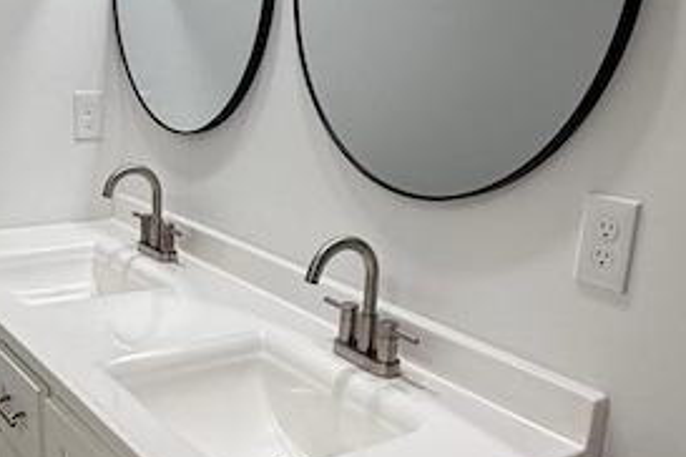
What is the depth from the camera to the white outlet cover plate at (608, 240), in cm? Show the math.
Edge pixels: (614, 196), (597, 294)
Actual size across the line of sight ≈ 13.3 cm
Apparent size = √((614 - 597)² + (294 - 196)²) = 99 px
Focal length ≈ 880 px
Distance = focal length × actual size / apparent size = 880 × 13.3 / 99 = 118.2 cm
